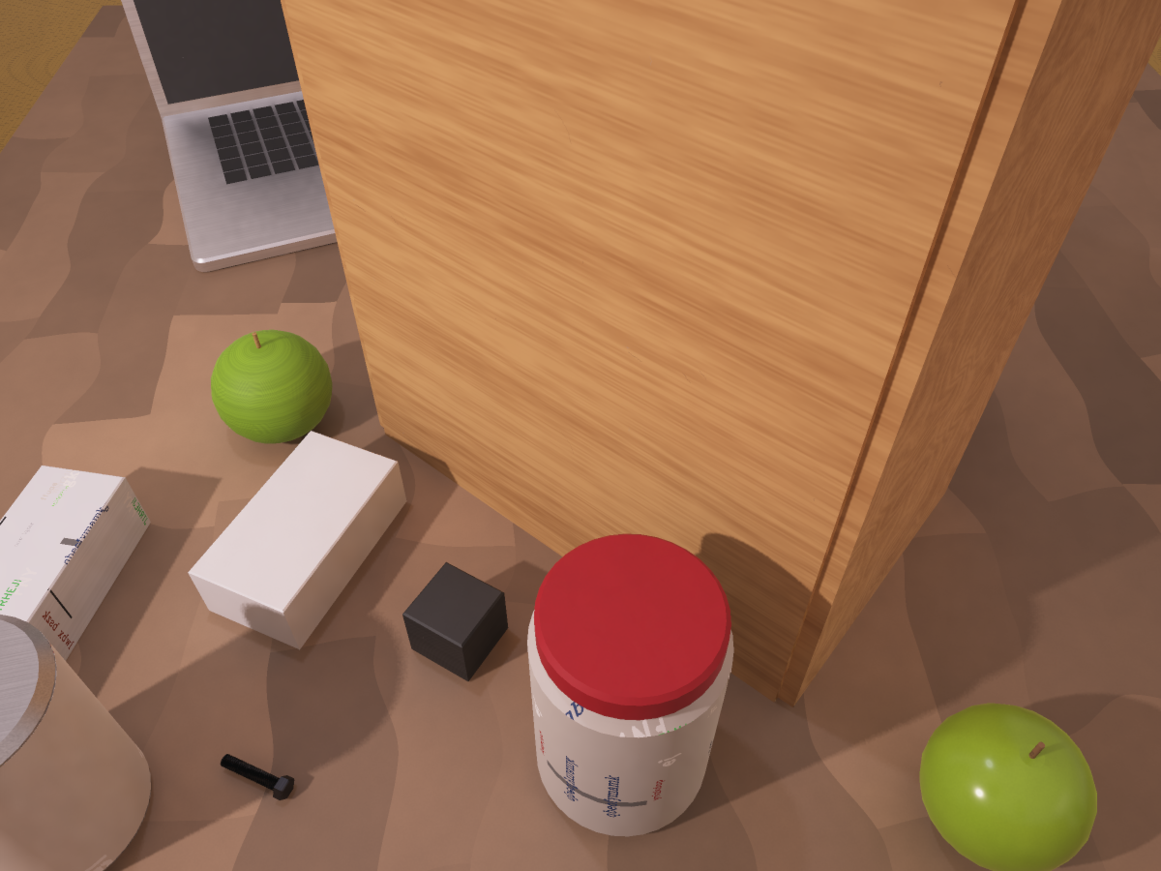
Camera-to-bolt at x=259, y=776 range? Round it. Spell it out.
forty-one centimetres

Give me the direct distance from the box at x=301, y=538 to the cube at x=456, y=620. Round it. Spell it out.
nine centimetres

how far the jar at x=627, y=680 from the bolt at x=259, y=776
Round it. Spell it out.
twenty centimetres

